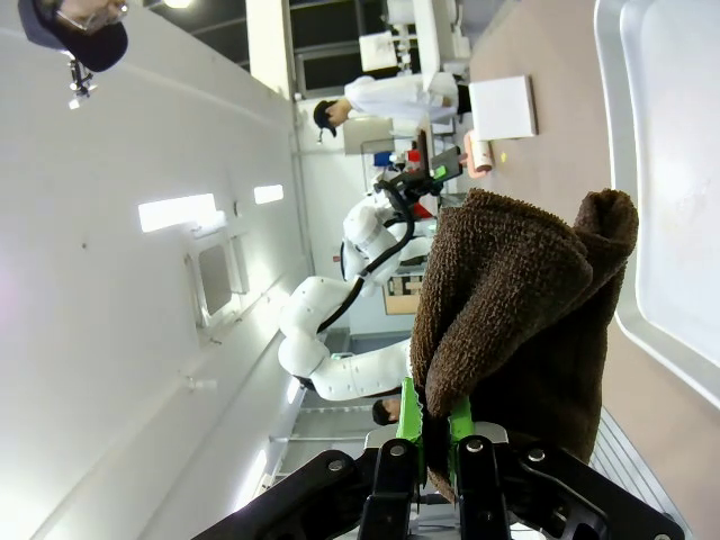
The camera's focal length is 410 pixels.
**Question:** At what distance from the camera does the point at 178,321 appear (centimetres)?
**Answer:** approx. 261.3 cm

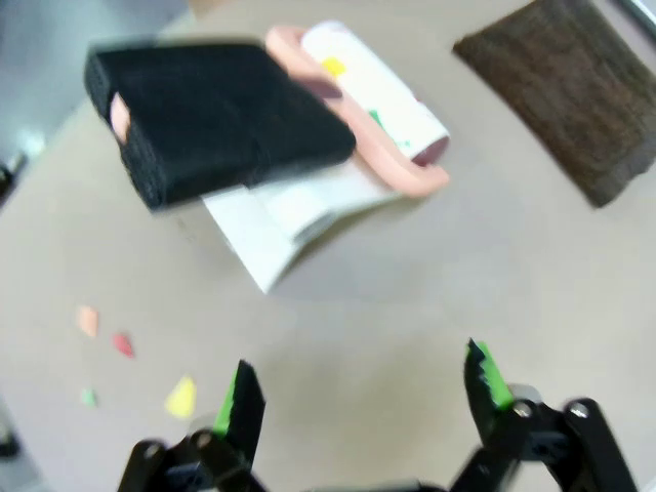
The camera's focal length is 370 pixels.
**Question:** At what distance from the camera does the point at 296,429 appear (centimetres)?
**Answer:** approx. 23.1 cm

